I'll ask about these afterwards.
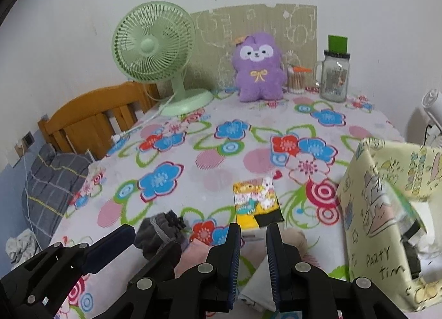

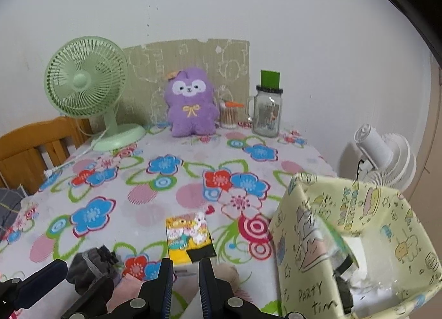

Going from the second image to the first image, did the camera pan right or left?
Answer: left
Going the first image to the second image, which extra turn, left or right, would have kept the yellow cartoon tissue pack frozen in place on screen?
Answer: left
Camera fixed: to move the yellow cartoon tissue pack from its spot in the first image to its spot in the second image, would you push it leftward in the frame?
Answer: yes
